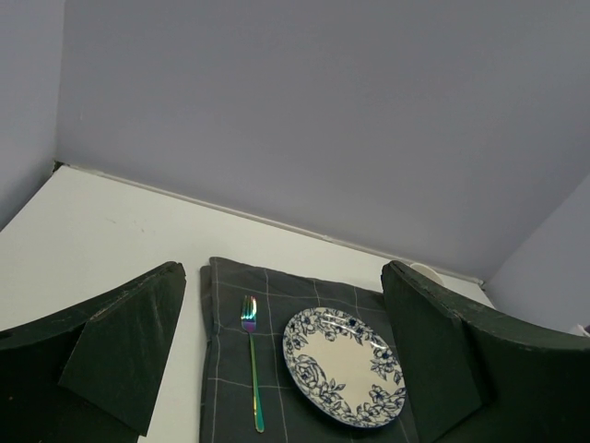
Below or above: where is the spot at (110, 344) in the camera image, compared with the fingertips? below
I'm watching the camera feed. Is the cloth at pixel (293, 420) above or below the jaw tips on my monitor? below
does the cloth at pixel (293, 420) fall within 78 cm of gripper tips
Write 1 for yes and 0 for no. 1
